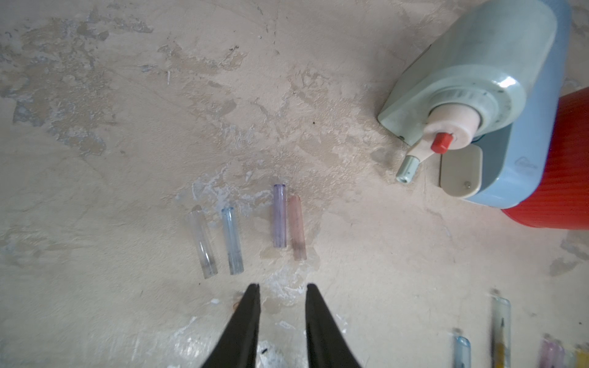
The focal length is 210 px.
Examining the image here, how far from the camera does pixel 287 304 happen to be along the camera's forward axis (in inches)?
6.24

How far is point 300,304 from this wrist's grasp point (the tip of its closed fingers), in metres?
0.08

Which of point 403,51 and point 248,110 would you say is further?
point 403,51

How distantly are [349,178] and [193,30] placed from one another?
0.19 m

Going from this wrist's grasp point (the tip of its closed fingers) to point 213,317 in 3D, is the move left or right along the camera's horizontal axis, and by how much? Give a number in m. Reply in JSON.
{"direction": "left", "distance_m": 0.053}

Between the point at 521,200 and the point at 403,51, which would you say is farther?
the point at 403,51

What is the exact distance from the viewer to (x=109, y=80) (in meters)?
0.17

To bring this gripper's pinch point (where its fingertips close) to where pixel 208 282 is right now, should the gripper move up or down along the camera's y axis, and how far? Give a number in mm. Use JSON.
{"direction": "down", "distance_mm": 23}

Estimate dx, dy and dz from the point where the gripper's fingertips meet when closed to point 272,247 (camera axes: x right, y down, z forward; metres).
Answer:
(-0.010, 0.000, 0.068)

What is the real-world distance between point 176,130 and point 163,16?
10.2 centimetres

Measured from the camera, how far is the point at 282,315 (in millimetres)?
157

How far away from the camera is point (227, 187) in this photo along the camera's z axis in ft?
0.55

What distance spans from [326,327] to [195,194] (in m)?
0.13

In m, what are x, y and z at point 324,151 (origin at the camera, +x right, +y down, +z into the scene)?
(0.035, -0.023, 0.181)

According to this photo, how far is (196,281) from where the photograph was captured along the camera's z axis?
0.507 feet

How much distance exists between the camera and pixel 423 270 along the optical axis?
17.5cm

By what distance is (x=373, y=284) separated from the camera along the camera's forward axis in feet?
0.55

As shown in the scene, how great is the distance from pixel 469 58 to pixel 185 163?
0.20 metres

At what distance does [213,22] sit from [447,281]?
0.30m

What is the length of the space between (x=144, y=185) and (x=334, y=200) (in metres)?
0.15

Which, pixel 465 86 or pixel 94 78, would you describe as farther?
pixel 94 78

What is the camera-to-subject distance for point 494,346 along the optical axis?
0.562 feet

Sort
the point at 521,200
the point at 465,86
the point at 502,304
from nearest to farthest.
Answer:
1. the point at 465,86
2. the point at 521,200
3. the point at 502,304

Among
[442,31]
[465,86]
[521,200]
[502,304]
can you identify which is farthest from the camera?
[442,31]

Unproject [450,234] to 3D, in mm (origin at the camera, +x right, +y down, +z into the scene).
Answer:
(148, 46, 183)

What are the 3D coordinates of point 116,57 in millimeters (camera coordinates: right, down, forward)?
(-142, -96, 173)

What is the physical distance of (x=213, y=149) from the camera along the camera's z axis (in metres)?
0.17
